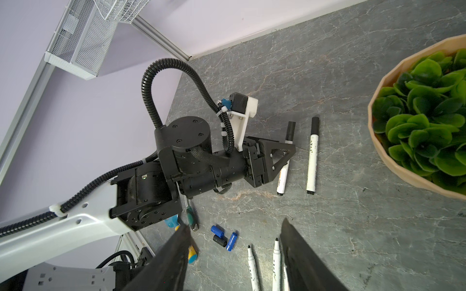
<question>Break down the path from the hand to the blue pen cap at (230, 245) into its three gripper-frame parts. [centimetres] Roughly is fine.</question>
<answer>1 centimeter to the left, 27 centimeters down and 16 centimeters forward in the gripper frame.</answer>
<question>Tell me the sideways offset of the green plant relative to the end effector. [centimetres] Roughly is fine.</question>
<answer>That's 17 centimeters to the right.</answer>
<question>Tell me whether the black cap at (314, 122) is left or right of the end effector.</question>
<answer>For the black cap at (314, 122), it's right.</answer>
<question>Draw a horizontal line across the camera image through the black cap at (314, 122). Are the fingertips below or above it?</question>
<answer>The fingertips appear below the black cap at (314, 122) in the camera image.</answer>
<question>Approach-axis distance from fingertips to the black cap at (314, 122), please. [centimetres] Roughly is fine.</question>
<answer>23 centimeters from the fingertips.</answer>
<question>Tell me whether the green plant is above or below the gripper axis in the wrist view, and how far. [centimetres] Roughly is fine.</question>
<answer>Moving 5 centimeters up aligns it.</answer>
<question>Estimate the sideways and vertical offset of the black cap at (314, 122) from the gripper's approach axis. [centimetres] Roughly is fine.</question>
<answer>The alignment correction needed for the black cap at (314, 122) in the tool frame is 16 centimeters to the right and 3 centimeters down.</answer>
